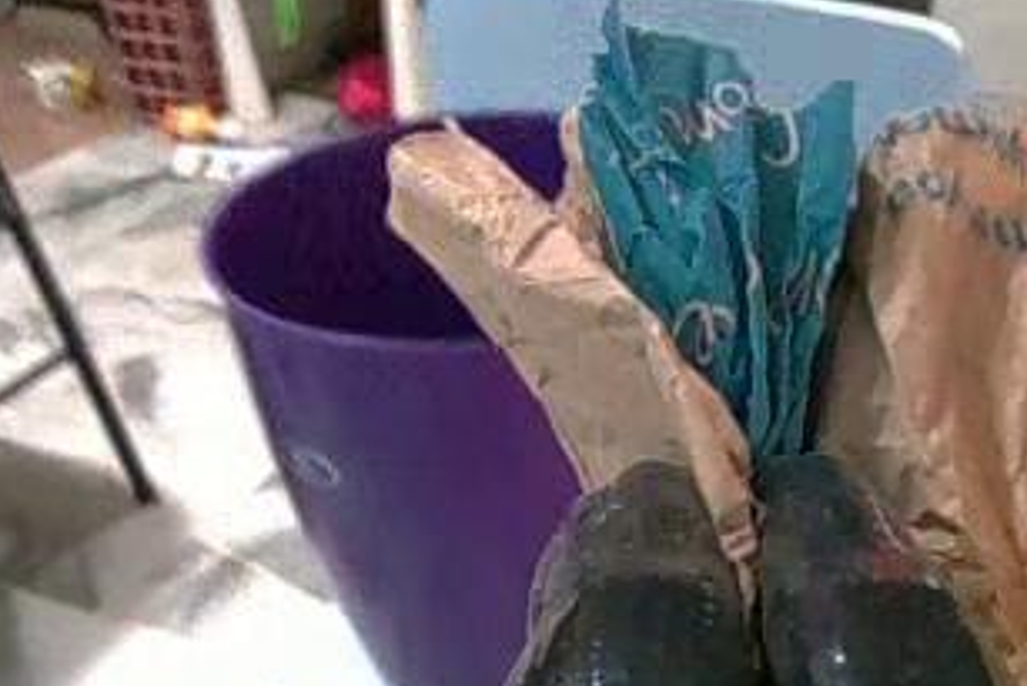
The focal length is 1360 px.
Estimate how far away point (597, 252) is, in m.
0.113
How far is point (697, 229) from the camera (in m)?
0.114
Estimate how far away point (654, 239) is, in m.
0.114
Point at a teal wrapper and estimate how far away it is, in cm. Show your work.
Location: (710, 222)
Endpoints: (602, 221), (839, 262)
Size in pixels = √((839 − 602)² + (262 − 221)²) = 241 px
Physical size ≈ 2.0 cm
Distance = focal length × physical size ÷ size in pixels = 1360 × 2.0 ÷ 241 = 11.3 cm
